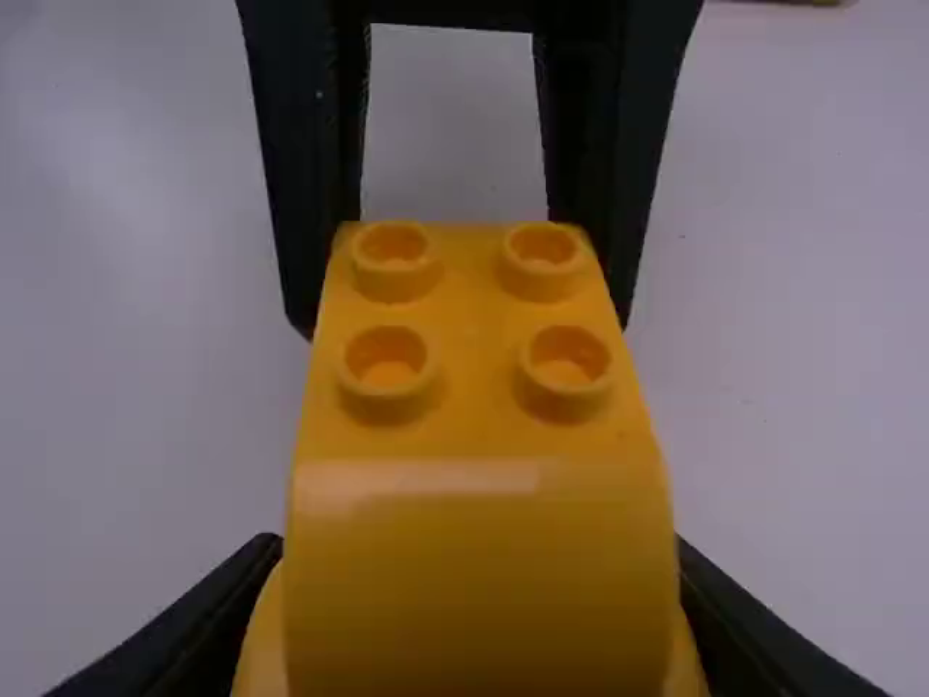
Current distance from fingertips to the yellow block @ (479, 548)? 40 mm
